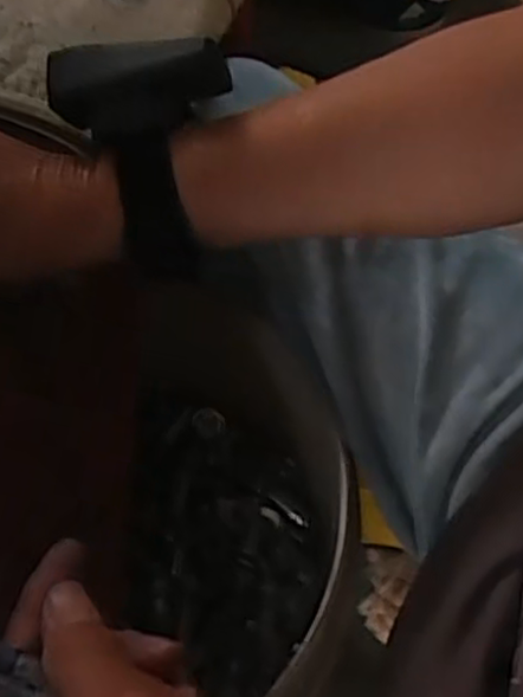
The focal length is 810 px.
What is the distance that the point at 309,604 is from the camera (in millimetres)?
519

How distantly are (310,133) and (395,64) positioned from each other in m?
0.044

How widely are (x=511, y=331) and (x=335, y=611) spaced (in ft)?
0.545

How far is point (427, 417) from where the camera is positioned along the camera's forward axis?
411 millimetres

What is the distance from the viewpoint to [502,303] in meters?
0.417

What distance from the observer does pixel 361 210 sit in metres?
0.318

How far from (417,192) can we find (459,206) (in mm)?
18

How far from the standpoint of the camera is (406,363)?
0.417 m

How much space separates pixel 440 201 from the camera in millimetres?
312

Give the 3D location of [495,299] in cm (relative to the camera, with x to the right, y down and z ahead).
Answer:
(12.1, -2.6, 41.8)

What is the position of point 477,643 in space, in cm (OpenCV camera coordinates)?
(7.6, 10.1, 30.1)

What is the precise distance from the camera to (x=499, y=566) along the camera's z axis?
309 mm

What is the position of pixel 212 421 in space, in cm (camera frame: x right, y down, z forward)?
(-3.6, 5.1, 61.2)

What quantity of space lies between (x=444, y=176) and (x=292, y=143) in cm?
6.0

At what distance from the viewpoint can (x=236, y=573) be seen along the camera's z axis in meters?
0.520

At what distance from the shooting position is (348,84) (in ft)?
1.001
